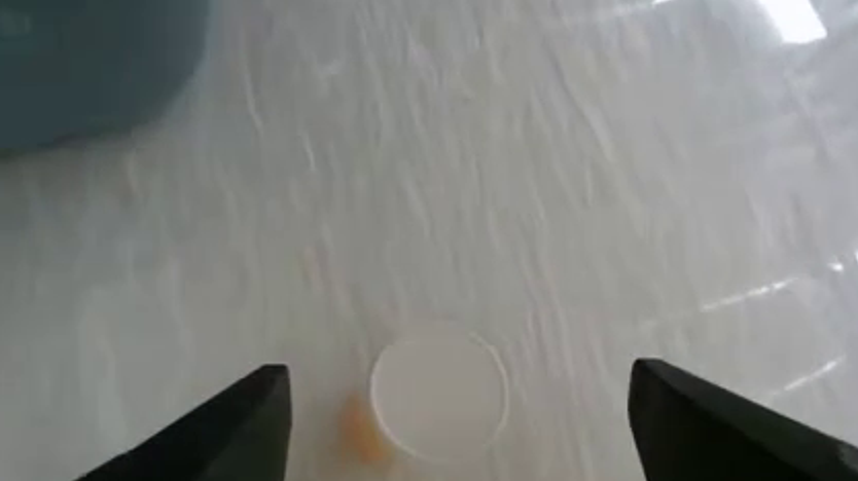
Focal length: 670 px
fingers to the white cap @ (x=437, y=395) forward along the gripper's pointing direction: 0.007 m
